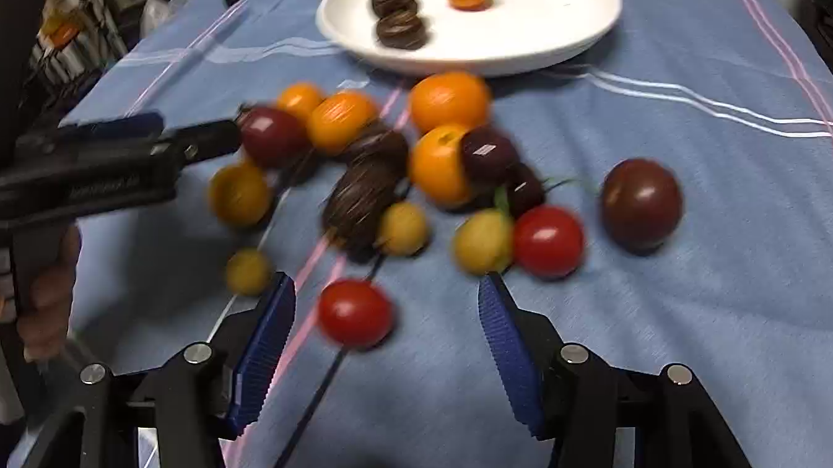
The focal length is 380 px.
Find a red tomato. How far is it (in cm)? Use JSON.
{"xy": [355, 312], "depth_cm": 13.8}
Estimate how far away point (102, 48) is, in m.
1.732
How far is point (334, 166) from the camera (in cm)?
22.3
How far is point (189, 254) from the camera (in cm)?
20.3
